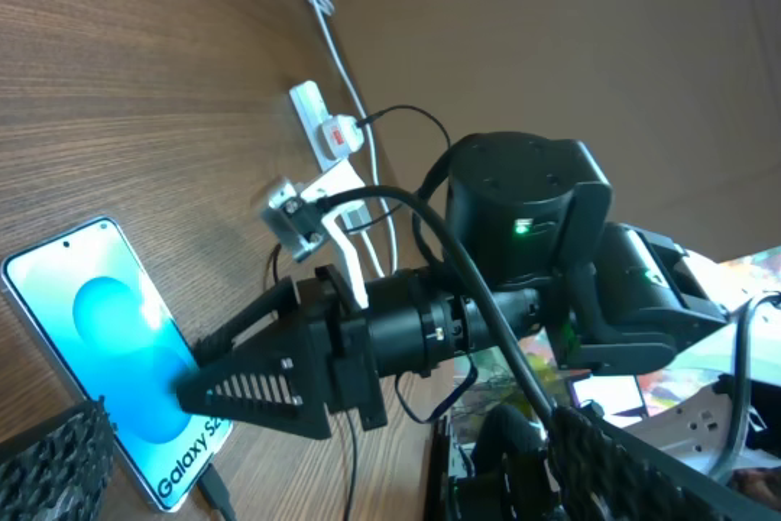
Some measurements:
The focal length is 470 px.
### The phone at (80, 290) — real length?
0.144 m

